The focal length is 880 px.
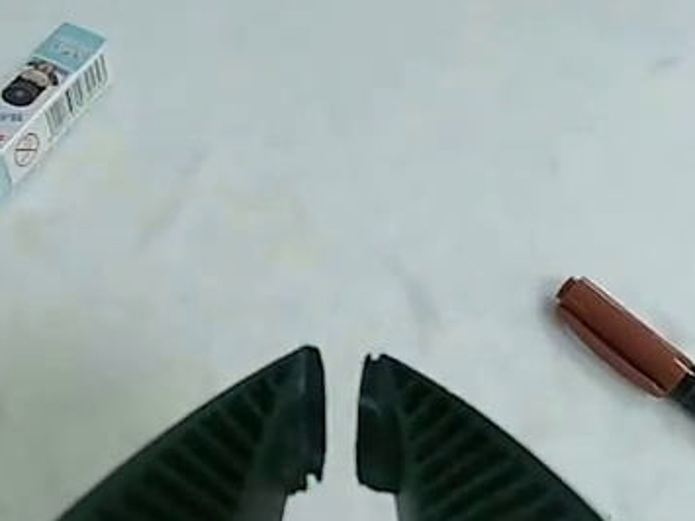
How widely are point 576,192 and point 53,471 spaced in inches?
6.94

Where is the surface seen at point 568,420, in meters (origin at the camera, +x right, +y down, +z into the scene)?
(0.061, 0.044, 0.240)

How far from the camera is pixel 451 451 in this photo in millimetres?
113

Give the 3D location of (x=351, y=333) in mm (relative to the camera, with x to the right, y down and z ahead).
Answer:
(1, 20, 246)

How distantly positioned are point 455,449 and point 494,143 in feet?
0.63

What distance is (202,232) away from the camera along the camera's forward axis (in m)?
0.26

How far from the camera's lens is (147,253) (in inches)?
9.90

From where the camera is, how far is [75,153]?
0.876ft

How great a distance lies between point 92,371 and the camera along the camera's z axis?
230mm

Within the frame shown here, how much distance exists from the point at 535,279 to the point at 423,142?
2.33 inches

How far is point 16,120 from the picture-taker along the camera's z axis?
9.99 inches

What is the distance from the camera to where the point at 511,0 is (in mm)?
330

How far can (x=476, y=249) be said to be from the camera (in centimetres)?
26.8

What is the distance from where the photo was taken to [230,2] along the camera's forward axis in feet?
1.01

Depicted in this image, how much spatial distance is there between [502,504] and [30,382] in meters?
0.16

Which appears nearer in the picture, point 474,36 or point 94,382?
point 94,382

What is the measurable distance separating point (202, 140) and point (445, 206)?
78mm

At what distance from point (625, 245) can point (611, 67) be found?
78mm

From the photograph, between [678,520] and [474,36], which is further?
[474,36]

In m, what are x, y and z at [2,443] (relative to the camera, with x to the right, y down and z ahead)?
(-0.083, 0.044, 0.217)
